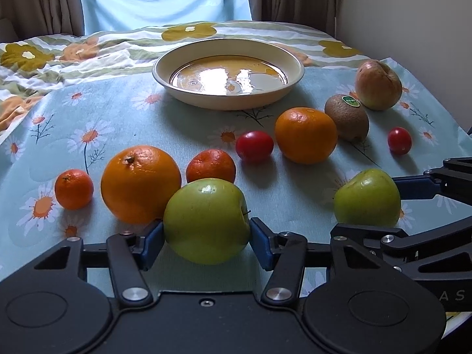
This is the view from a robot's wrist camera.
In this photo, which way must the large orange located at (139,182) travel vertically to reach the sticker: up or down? up
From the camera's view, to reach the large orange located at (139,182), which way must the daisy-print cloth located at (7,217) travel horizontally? right
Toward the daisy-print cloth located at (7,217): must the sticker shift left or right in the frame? left
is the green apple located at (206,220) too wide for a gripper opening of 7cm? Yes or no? no
